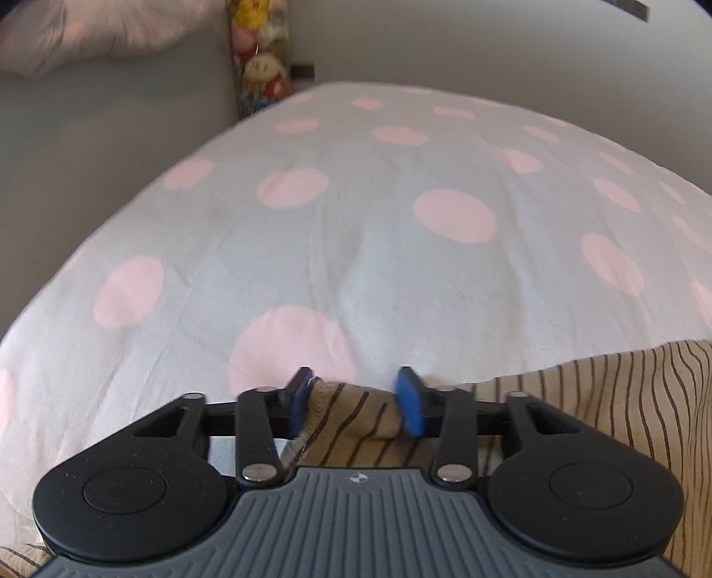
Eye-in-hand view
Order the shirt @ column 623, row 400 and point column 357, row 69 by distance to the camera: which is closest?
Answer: the shirt @ column 623, row 400
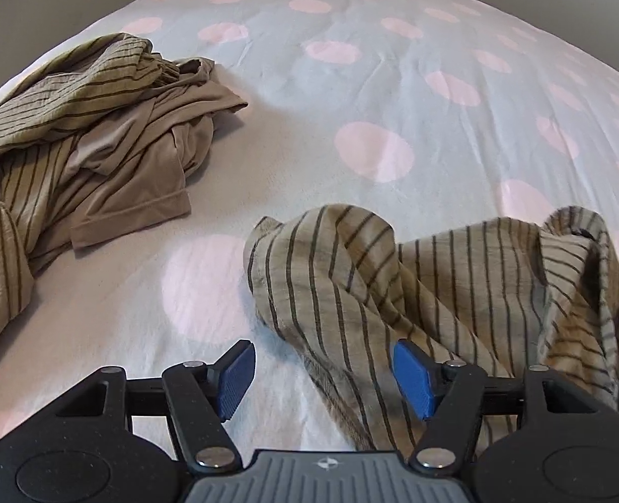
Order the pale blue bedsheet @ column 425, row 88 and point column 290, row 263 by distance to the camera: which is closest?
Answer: point column 290, row 263
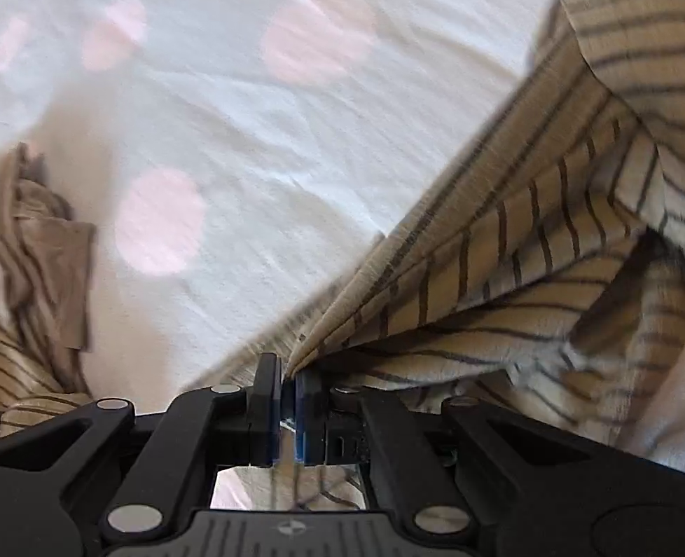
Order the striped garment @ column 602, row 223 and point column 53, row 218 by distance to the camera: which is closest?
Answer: the striped garment @ column 602, row 223
